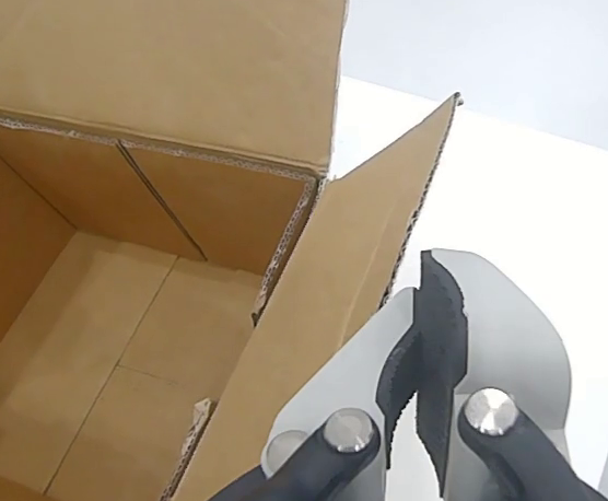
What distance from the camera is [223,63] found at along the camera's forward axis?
0.33 meters

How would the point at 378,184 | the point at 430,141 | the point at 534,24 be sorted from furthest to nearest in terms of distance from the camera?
the point at 534,24 > the point at 378,184 > the point at 430,141

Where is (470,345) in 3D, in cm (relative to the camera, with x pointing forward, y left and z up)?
(9.9, -3.2, -1.9)

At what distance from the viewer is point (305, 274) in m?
0.27

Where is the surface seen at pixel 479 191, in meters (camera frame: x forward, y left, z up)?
(0.483, -0.161, 0.056)

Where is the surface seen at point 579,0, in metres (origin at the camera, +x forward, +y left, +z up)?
(1.452, -0.791, 0.748)

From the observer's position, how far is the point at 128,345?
1.588 ft

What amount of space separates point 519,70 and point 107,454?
134.1cm

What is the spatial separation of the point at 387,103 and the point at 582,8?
4.108ft

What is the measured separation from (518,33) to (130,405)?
1434 mm

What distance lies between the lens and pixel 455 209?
480 millimetres

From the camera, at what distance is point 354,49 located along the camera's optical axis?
1.55m

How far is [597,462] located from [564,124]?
1109 millimetres

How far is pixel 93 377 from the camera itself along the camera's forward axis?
0.47 m

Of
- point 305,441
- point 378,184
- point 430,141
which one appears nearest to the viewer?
point 305,441

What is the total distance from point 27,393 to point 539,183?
481mm

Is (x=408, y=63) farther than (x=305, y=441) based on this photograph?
Yes

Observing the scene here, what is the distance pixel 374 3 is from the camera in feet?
5.37

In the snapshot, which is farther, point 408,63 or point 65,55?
point 408,63

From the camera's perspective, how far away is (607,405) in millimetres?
354

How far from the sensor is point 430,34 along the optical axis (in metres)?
1.51

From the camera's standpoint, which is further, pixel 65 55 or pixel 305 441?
pixel 65 55

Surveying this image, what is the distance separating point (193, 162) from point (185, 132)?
0.02m
